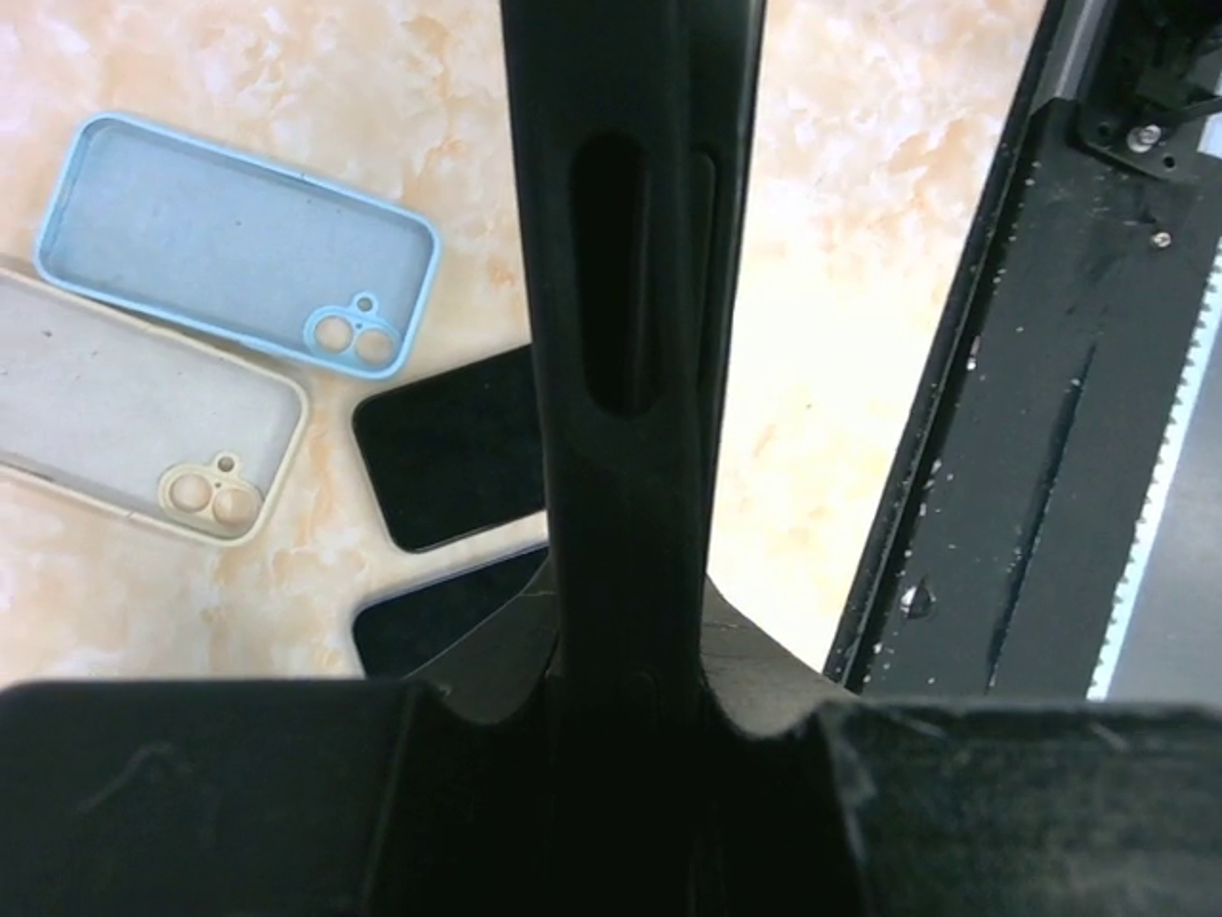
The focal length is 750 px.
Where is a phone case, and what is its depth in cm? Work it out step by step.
Location: (134, 419)
Opposite edges: (96, 503), (159, 329)
Span in the image = √((159 - 96)² + (503 - 329)²) = 185 px
Actual span ≈ 7.6 cm
Distance = focal length · actual span / span in the image = 750 · 7.6 / 185 = 30.8 cm
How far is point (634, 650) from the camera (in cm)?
6.3
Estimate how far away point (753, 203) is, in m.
0.358
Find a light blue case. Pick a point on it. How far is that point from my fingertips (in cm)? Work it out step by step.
Where the fingertips would meet: pixel (625, 556), depth ≈ 14.9 cm
Light blue case: pixel (184, 230), depth ≈ 31.1 cm
Forward = object depth - fingertip depth = 31.1 - 14.9 = 16.2 cm
Right of the fingertips ≈ -18.5 cm
Down from the fingertips ≈ -11.6 cm
Distance = √(forward² + right² + down²) = √(16.2² + (-18.5)² + (-11.6)²) = 27.2 cm
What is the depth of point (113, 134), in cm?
30.8
